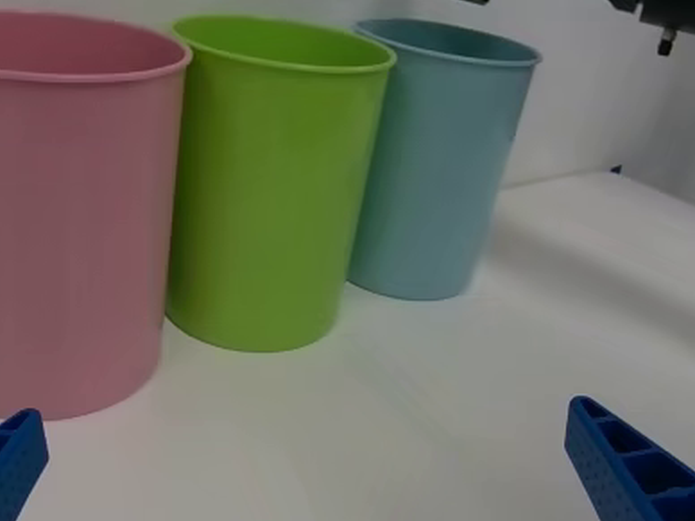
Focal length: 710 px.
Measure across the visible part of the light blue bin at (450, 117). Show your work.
True size ≈ 25.0 cm
Opposite edges: (441, 297), (449, 25)
Size in pixels = √((449 - 441)² + (297 - 25)²) = 272 px
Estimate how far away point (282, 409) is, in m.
0.466
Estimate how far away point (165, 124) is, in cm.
39.7
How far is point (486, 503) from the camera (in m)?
0.413
